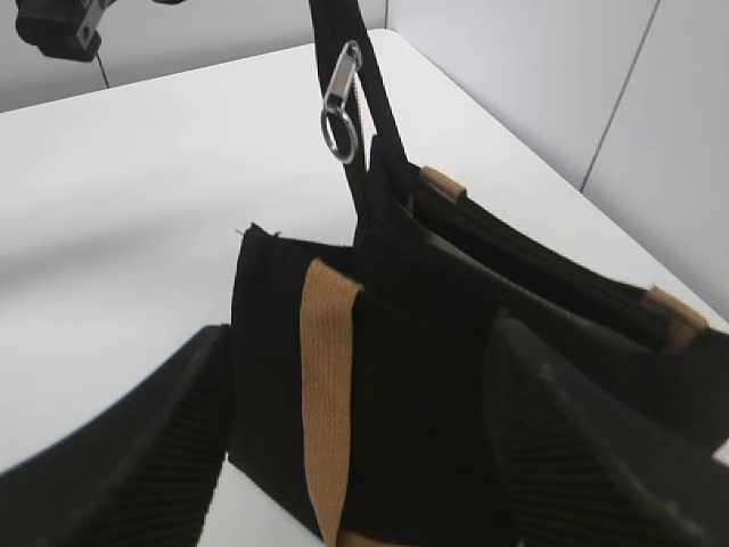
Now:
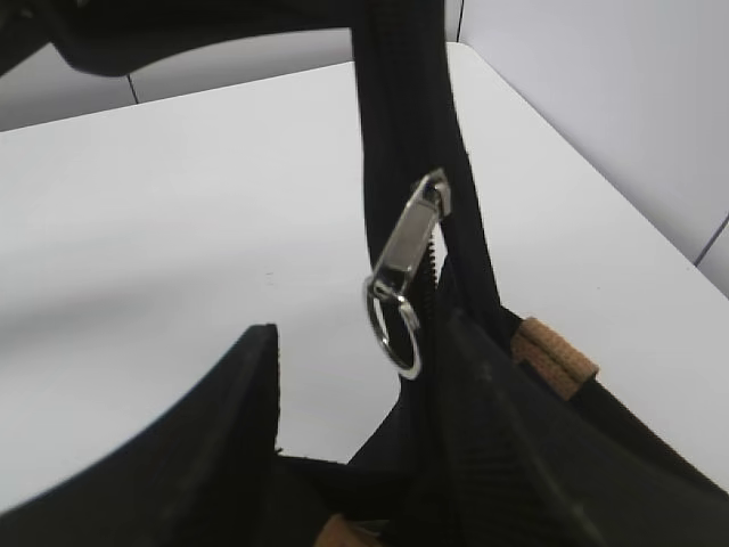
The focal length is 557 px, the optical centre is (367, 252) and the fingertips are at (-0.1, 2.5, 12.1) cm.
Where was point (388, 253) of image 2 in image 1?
[332, 86]
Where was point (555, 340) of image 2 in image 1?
[441, 176]
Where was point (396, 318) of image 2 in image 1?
[340, 124]
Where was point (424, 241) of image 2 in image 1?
[349, 80]
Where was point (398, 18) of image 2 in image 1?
out of view
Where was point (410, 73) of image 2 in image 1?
out of view
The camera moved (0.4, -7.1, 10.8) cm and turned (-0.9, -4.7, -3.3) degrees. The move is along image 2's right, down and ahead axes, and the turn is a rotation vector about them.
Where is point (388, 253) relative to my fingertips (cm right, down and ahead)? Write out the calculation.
Match in image 1: (332, 86)
Lens distortion: small
Without the rotation = (332, 86) rotated by (0.9, 4.7, 3.3) degrees = (388, 76)
Disparity in y = 76 - 253 = -177 px
Pixels from centre = 76 - 252 = -176 px
Depth = (focal length * move down - pixels from centre * move ahead) / disparity = (557 * (-7.1) - (-176) * 10.8) / (-177) = (-3954.7 - (-1900.8)) / (-177) = -2053.9 / (-177) = 11.6 cm
Right of the camera = (x - centre x) * depth / focal length = (388 - 367) * 11.6 / 557 = 0.4 cm
Down from the camera = (y - centre y) * depth / focal length = (253 - 252) * 11.6 / 557 = 0.0 cm
From the fingertips = (right, down, depth) - fingertips = (0.4, 0.0, 11.6) - (-0.1, 2.5, 12.1) = (0.5, -2.5, -0.5) cm
Between the fingers? no
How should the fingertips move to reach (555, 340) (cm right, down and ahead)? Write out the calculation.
Match in image 1: (441, 176)
Lens distortion: small
Without the rotation = (441, 176) rotated by (0.9, 4.7, 3.3) degrees = (493, 172)
Disparity in y = 172 - 340 = -168 px
Pixels from centre = 172 - 252 = -80 px
Depth = (focal length * move down - pixels from centre * move ahead) / disparity = (557 * (-7.1) - (-80) * 10.8) / (-168) = (-3954.7 - (-864)) / (-168) = -3090.7 / (-168) = 18.4 cm
Right of the camera = (x - centre x) * depth / focal length = (555 - 367) * 18.4 / 557 = 6.2 cm
Down from the camera = (y - centre y) * depth / focal length = (340 - 252) * 18.4 / 557 = 2.9 cm
From the fingertips = (right, down, depth) - fingertips = (6.2, 2.9, 18.4) - (-0.1, 2.5, 12.1) = (6.3, 0.4, 6.3) cm
Between the fingers? no
